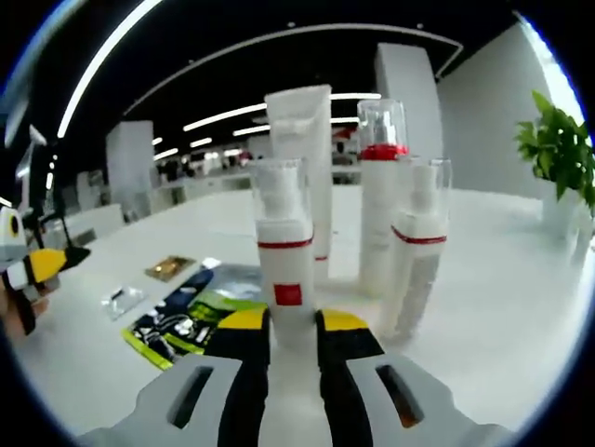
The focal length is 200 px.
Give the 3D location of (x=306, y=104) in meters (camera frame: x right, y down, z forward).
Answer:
(0.009, -0.100, 0.145)

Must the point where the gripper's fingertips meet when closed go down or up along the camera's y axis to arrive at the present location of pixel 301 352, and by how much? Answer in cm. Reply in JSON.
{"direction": "down", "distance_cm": 4.0}

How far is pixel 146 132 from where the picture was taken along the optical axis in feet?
9.98

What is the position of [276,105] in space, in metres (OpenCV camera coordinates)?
(-0.017, -0.105, 0.153)

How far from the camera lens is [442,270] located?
7.97 inches

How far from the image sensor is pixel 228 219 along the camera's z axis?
0.51 m

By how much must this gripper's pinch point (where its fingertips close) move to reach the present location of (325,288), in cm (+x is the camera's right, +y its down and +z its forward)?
(2.0, 1.3, 7.0)

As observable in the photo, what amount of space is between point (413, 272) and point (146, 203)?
13.604ft

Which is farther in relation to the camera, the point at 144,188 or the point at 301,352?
the point at 144,188

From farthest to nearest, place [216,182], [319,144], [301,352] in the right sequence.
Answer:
[216,182], [319,144], [301,352]

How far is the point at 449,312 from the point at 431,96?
9.528 ft

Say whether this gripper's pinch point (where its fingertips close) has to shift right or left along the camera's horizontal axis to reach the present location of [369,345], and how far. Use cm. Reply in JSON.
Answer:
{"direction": "right", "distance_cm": 2.2}

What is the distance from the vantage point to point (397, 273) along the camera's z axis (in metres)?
0.10

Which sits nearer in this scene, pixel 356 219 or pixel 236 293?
pixel 236 293

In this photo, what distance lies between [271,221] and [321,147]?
0.10m

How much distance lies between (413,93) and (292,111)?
2.74m

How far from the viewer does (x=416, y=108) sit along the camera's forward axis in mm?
1867

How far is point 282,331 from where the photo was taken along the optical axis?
10.8 cm

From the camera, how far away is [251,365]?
2.48 inches

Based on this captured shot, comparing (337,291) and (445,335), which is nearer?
(445,335)

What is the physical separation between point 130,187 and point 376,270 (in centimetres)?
421.8

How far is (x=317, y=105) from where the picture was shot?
143mm

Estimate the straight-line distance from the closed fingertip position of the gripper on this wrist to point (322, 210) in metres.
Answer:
0.08

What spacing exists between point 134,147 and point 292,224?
14.872 ft

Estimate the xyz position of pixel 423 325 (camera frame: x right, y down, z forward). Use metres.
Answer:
(0.113, 0.090, 0.129)

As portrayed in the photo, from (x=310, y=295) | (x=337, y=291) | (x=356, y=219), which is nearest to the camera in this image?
(x=310, y=295)

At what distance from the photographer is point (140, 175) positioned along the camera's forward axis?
296.5 cm
